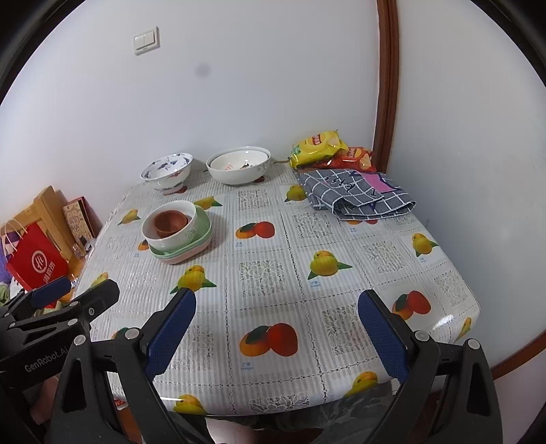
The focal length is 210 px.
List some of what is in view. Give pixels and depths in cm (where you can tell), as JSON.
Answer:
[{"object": "blue-patterned bowl", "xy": [167, 172]}, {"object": "white bowl", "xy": [170, 239], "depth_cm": 34.1}, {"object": "folded grey checked cloth", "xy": [355, 193], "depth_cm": 50.4}]

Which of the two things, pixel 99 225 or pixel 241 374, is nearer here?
pixel 241 374

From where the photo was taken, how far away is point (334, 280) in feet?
1.146

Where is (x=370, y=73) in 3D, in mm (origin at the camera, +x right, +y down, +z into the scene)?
(335, -575, 543)

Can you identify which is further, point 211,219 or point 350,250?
point 211,219

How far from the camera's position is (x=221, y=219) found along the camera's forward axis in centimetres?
48.5

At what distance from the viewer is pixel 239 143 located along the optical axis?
26.44 inches

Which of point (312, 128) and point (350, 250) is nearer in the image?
point (350, 250)

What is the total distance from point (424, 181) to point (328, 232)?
0.419 metres

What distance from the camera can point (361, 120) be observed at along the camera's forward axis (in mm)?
669

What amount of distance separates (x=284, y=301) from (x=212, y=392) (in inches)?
7.14

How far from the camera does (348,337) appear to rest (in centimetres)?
27.3

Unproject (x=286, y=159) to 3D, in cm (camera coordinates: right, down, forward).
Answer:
(3.2, -26.5, 73.3)

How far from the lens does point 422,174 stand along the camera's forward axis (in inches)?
21.69

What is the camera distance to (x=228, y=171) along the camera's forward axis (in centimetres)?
53.0

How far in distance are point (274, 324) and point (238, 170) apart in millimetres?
394

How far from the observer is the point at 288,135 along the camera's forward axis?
2.229 feet

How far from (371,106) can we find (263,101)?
403mm
